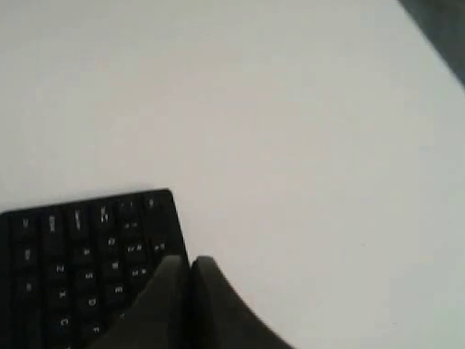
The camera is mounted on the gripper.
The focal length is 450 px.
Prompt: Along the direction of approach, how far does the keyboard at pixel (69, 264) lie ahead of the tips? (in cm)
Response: 18.2

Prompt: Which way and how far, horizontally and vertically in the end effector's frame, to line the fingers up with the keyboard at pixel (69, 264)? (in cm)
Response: 8.0 left, then 9.1 down

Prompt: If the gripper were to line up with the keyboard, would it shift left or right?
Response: left

